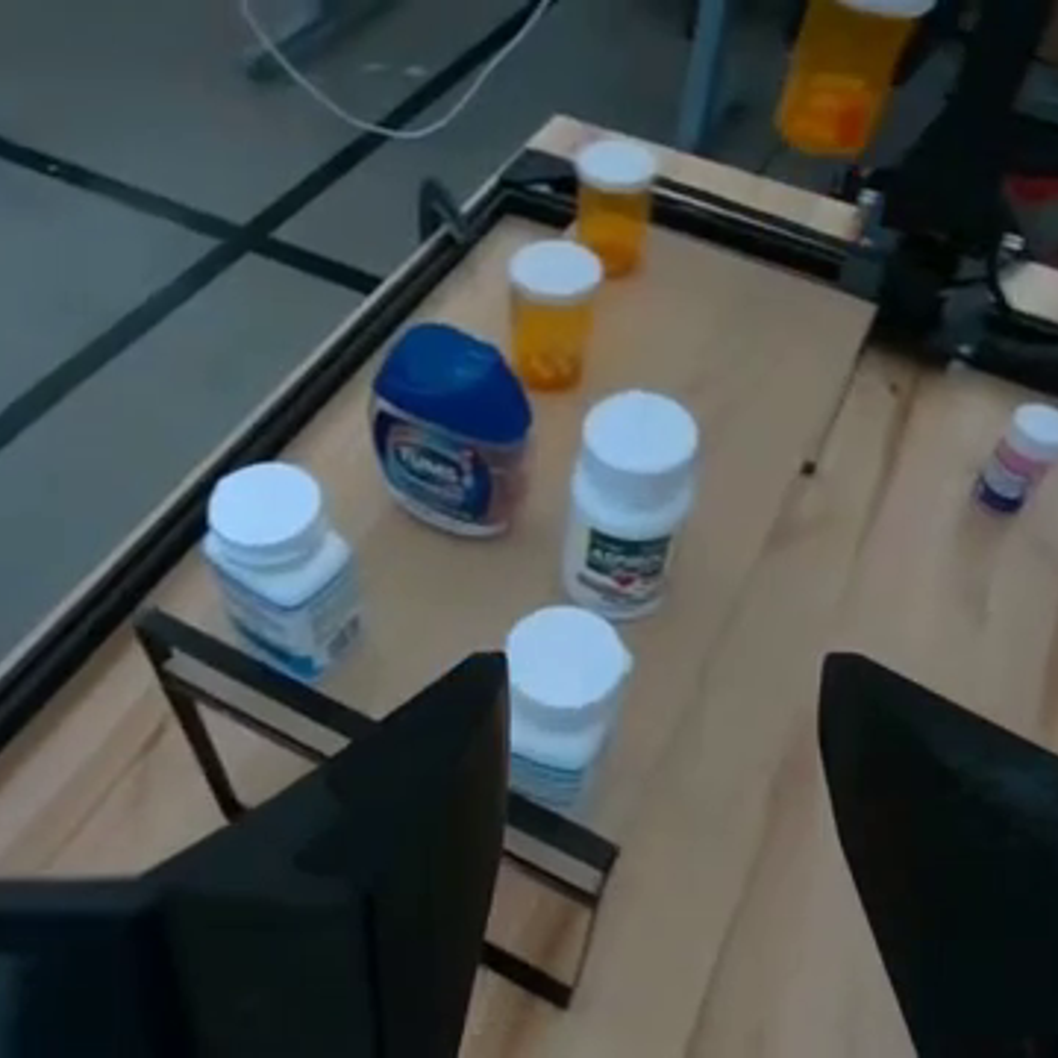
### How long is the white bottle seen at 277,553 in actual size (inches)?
Approx. 3.3 inches.

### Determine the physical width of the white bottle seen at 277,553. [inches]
Approx. 2.0 inches.

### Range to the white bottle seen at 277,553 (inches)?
Approx. 13.0 inches.

